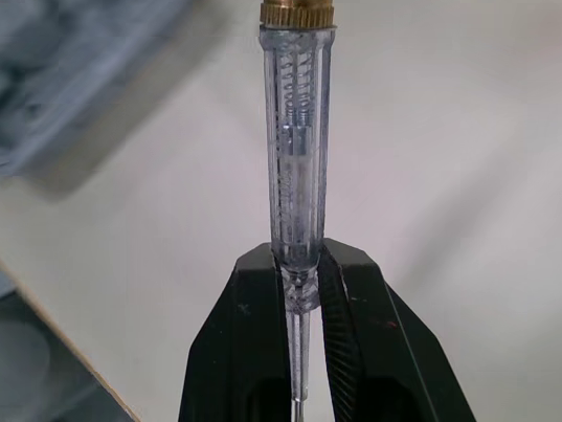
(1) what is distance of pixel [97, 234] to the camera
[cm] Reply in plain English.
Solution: Pixel [97, 234] is at a depth of 17.8 cm.
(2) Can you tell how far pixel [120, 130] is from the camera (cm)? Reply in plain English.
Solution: In camera coordinates, pixel [120, 130] has a depth of 17.3 cm.
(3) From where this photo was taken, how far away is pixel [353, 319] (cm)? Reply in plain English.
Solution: The camera sees pixel [353, 319] at a depth of 6.6 cm.
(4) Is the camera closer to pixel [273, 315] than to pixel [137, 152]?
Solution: yes
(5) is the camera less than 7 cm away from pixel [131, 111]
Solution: no
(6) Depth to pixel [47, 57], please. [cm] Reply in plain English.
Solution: The camera depth at pixel [47, 57] is 16.8 cm.
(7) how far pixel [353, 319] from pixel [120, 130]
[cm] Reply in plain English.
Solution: Measured in 3D, the distance from pixel [353, 319] to pixel [120, 130] is 14.4 cm.
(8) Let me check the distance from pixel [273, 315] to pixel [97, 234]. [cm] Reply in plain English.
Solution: In the real scene, pixel [273, 315] and pixel [97, 234] are separated by 13.9 cm, point to point.
